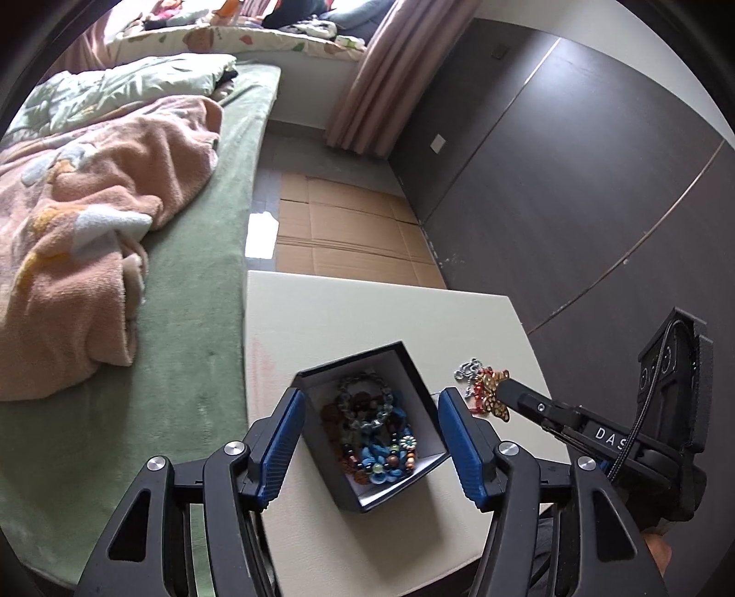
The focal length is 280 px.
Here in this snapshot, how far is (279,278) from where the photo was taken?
12.00 inches

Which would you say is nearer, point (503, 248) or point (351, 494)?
point (351, 494)

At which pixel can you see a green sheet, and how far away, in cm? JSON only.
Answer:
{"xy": [192, 322], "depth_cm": 23.6}

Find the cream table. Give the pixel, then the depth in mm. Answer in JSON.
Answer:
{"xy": [367, 312], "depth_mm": 332}

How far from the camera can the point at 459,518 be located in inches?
9.12

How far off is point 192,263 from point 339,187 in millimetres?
1138

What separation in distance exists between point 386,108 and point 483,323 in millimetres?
1409

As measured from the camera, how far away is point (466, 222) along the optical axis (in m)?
1.037

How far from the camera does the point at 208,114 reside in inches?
14.54

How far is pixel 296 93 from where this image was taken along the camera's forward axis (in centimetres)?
113.9

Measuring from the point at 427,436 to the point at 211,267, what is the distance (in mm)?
283

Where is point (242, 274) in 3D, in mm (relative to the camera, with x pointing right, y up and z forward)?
(-144, 51, 294)

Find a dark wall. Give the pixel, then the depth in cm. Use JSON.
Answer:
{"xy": [574, 183], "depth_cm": 60.2}

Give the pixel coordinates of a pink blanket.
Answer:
[91, 229]

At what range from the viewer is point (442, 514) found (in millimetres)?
229

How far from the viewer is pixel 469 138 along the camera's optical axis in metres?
0.985

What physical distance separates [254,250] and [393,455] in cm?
83.7

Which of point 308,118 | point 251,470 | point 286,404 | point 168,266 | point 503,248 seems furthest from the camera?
point 308,118

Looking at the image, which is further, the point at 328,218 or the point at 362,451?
the point at 328,218

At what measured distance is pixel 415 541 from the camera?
204 mm

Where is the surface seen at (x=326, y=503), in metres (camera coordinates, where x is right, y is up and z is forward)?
(-0.037, -0.155, 0.201)

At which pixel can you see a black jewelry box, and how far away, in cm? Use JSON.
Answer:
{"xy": [329, 467], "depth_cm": 18.9}
